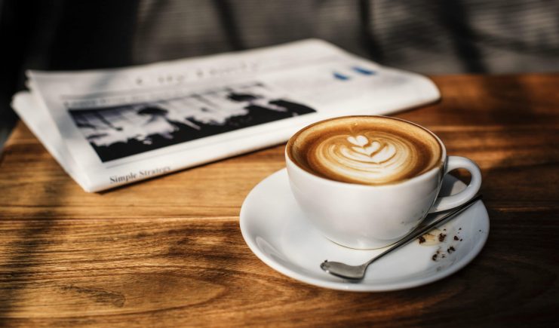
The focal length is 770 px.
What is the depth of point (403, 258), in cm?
47.6
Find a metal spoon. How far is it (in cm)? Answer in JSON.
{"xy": [413, 235], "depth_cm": 49.0}
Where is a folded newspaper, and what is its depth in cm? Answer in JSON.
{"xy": [202, 108], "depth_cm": 70.5}
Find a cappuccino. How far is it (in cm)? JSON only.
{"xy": [365, 149], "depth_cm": 49.1}
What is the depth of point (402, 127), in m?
0.52
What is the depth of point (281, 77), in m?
0.79
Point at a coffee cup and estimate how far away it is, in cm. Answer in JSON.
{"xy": [371, 178], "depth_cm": 46.4}
